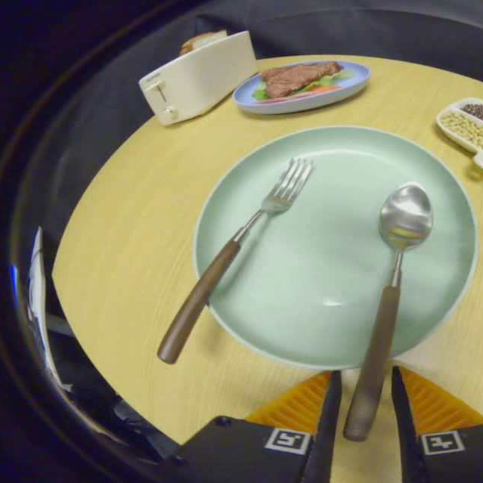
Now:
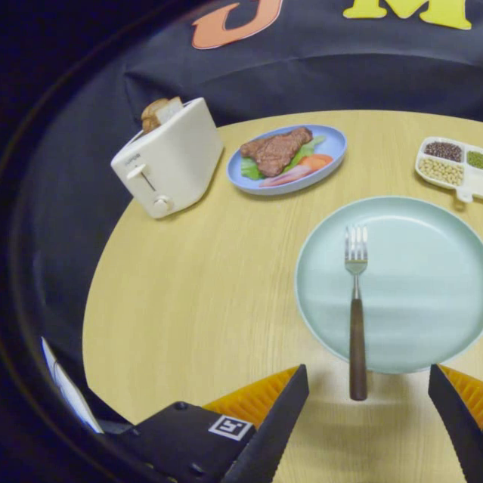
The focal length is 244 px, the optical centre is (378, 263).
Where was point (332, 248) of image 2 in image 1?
[278, 170]
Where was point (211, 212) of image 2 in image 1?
[206, 124]
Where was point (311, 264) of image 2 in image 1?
[239, 189]
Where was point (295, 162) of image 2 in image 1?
[305, 88]
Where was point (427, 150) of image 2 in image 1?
[465, 107]
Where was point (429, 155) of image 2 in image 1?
[464, 112]
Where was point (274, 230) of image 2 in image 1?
[240, 150]
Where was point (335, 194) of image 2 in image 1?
[325, 124]
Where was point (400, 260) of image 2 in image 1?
[347, 210]
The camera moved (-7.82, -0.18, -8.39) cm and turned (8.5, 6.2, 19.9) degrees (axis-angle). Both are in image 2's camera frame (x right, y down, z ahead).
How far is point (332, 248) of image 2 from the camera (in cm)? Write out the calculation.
In image 1: (278, 170)
Lens distortion: too large to triangulate
Depth by eye ≈ 26.5 cm
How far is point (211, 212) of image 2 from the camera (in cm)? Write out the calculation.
In image 1: (206, 124)
Lens distortion: too large to triangulate
Depth by eye ≈ 30.5 cm
